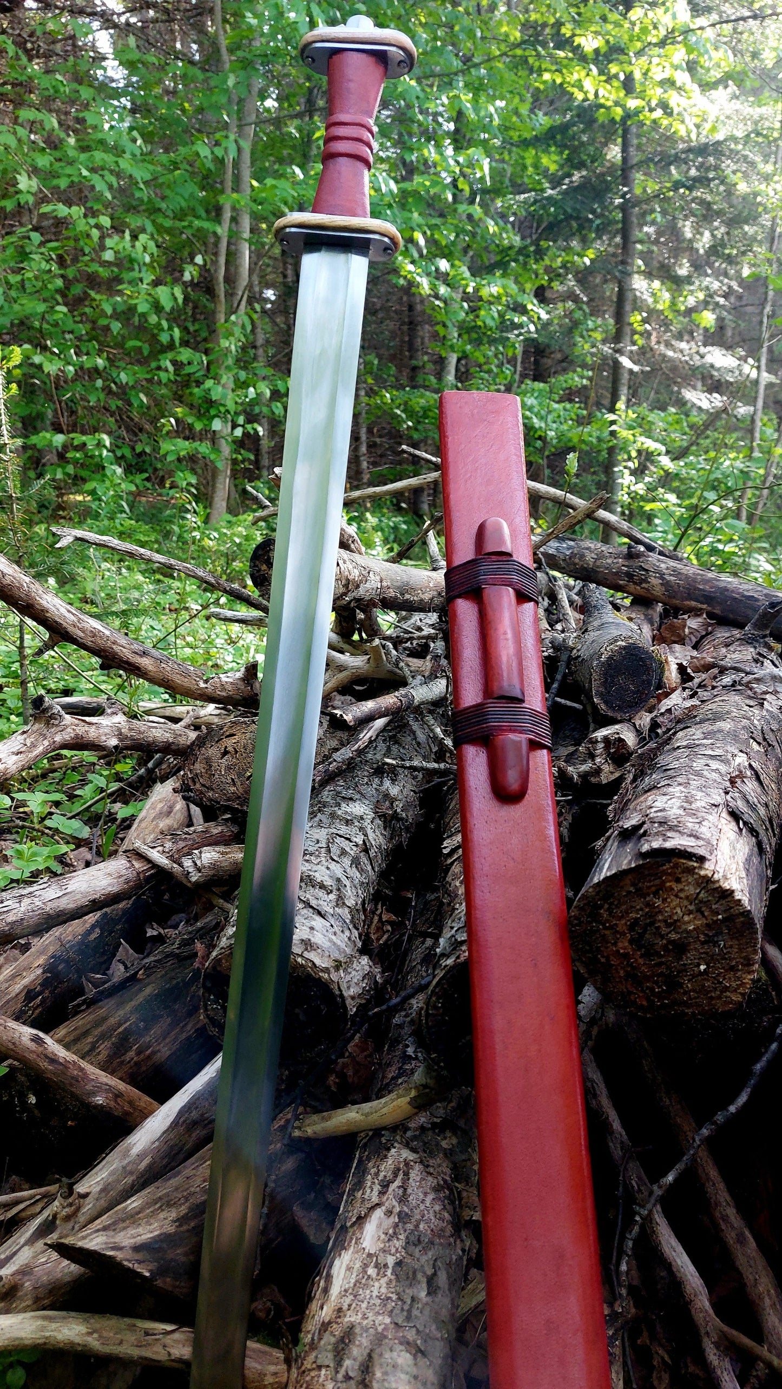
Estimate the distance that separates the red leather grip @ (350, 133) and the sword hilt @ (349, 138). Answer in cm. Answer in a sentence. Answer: The estimated distance from the sword hilt @ (349, 138) to the red leather grip @ (350, 133) is 0.4 cm.
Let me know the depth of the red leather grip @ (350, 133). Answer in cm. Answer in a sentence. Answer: The distance from the camera to the red leather grip @ (350, 133) comes out to 73.2 cm.
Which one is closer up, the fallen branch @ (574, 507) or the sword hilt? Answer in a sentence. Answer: Checking the fallen branch @ (574, 507) against the sword hilt, the one with less depth is the sword hilt.
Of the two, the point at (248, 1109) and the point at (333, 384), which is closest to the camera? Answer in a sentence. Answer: Between the point at (333, 384) and the point at (248, 1109), the nearer to the camera turns out to be the point at (248, 1109).
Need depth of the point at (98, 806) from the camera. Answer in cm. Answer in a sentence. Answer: From the lens, the point at (98, 806) is about 102.8 cm away.
